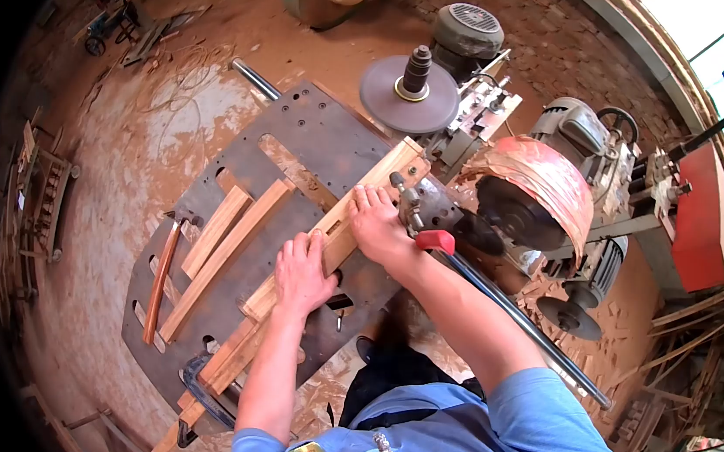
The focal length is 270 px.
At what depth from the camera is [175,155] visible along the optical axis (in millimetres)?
1391

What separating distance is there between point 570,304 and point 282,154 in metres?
0.844

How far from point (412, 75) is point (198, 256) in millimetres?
597

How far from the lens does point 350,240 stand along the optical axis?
48.2 centimetres

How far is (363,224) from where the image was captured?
427 millimetres

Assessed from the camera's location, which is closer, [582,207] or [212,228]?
[582,207]

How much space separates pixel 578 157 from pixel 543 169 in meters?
0.155

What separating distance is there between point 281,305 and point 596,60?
5.939ft

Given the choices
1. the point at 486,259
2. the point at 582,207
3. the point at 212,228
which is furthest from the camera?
the point at 486,259

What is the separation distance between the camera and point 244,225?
48.9cm

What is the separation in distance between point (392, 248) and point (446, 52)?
646mm

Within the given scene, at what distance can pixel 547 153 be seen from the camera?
31.3 cm

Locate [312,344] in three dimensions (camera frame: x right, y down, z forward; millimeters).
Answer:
(-105, 241, 501)

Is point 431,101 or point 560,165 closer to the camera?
point 560,165

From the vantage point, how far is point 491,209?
18.55 inches

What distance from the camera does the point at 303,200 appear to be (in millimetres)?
544

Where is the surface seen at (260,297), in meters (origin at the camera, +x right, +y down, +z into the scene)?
(-0.198, 0.137, 0.479)

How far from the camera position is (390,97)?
1.846 feet

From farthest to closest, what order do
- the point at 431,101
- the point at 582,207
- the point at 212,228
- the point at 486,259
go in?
the point at 486,259 > the point at 431,101 > the point at 212,228 > the point at 582,207

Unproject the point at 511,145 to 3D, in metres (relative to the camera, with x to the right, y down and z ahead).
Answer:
(0.230, -0.126, 0.356)

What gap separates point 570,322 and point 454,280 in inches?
21.16

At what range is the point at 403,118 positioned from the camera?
565 mm
